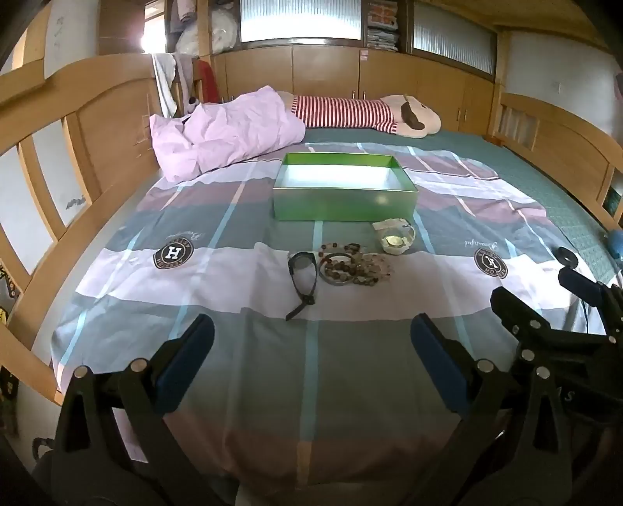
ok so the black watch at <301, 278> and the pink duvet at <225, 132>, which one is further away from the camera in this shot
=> The pink duvet
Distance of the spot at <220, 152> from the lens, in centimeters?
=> 64.6 cm
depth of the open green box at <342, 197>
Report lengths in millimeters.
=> 421 mm
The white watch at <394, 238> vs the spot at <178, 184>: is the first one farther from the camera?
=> No
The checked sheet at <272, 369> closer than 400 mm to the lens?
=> Yes
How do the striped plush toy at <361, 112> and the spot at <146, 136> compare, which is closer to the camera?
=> The spot at <146, 136>
